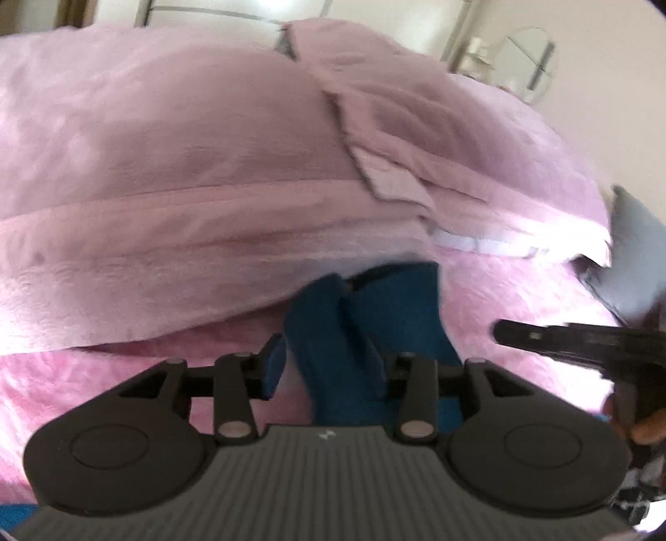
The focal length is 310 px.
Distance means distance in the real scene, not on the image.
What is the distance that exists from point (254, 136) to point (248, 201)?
45 millimetres

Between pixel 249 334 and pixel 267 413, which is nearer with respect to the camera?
pixel 267 413

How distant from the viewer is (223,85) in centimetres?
17.6

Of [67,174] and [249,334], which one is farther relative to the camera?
[249,334]

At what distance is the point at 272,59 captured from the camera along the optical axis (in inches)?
9.18

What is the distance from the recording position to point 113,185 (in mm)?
120

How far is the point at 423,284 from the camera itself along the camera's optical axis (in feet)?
0.671

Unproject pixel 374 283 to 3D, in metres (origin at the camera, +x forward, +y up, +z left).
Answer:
(0.197, -0.008, -0.031)

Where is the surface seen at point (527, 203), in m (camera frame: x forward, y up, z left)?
(0.332, 0.085, -0.258)

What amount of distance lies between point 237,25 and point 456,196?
1.507 metres

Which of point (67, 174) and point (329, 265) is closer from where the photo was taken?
point (67, 174)

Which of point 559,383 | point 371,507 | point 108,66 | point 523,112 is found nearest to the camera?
point 371,507

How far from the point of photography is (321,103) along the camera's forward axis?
8.07 inches

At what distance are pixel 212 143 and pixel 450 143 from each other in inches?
7.92

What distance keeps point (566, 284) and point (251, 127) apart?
2.166 feet

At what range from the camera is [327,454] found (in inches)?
2.13

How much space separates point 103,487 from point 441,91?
0.353 meters

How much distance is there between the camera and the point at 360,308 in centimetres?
18.5

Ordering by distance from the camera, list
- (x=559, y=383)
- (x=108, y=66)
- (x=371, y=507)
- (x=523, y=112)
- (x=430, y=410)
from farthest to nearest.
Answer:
(x=523, y=112) > (x=559, y=383) > (x=108, y=66) > (x=430, y=410) > (x=371, y=507)

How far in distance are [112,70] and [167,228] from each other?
141 millimetres

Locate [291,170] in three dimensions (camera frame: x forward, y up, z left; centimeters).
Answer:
(16.6, 5.5, 1.9)

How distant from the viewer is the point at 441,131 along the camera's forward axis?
24.1cm

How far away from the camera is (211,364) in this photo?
183mm
